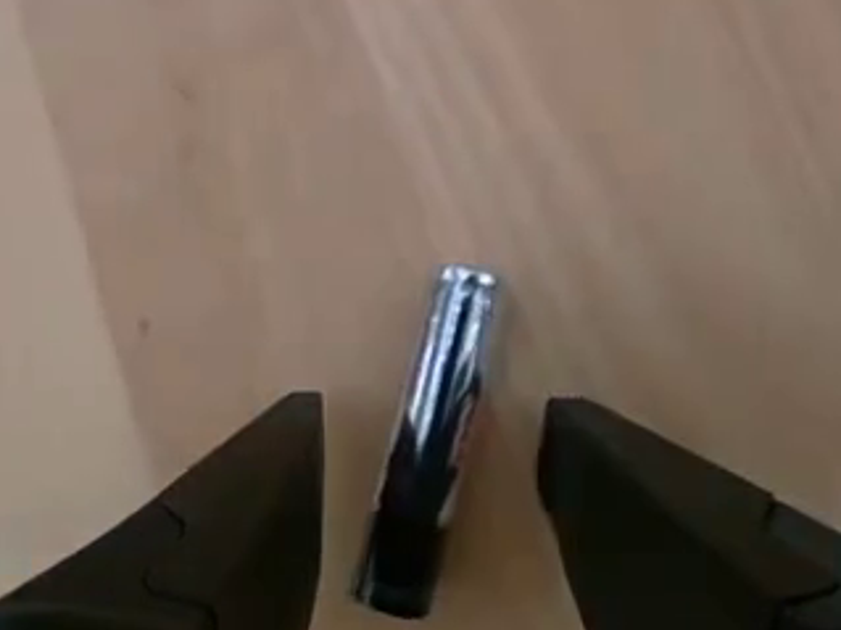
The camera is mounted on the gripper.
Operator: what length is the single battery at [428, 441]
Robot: About 0.040 meters
